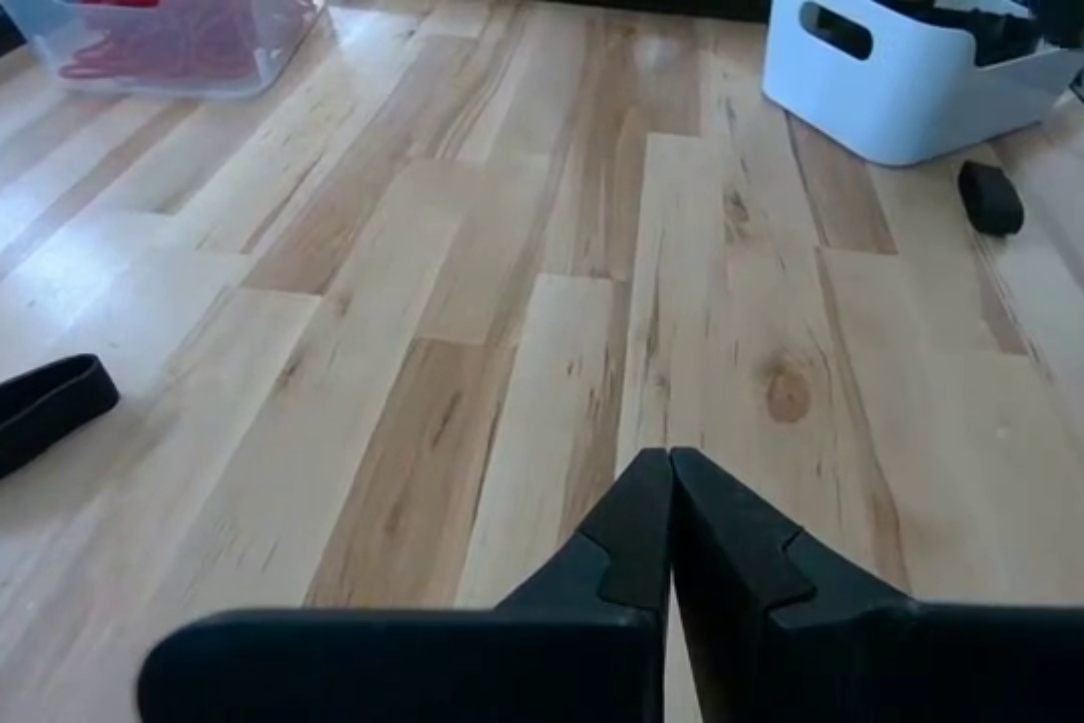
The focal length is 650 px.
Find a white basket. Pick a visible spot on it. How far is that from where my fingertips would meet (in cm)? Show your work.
Where the fingertips would meet: at (674, 480), depth: about 11.0 cm
White basket: at (906, 103), depth: about 35.5 cm
Ahead = object depth - fingertip depth = 35.5 - 11.0 = 24.5 cm
Right of the fingertips: about 15.0 cm
Down from the fingertips: about -16.4 cm
Total distance = sqrt(ahead^2 + right^2 + down^2) = sqrt(24.5^2 + 15.0^2 + (-16.4)^2) = 33.1 cm
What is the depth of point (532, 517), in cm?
21.4
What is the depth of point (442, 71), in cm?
43.3
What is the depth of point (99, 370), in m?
0.223
